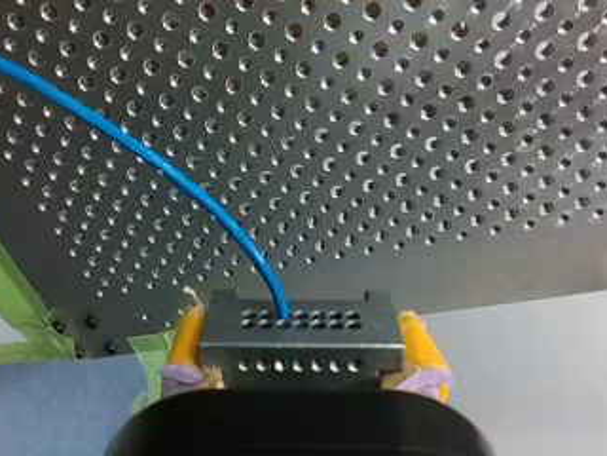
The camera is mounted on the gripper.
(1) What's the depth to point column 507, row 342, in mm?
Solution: 448 mm.
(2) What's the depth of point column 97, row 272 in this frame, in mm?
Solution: 408 mm.
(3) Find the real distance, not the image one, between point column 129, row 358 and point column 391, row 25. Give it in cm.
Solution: 44.8 cm.
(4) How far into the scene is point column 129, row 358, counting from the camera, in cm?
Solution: 59.6 cm.
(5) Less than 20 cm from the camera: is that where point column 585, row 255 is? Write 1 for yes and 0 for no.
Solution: 0
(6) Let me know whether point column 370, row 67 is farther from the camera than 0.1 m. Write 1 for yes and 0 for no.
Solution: 1
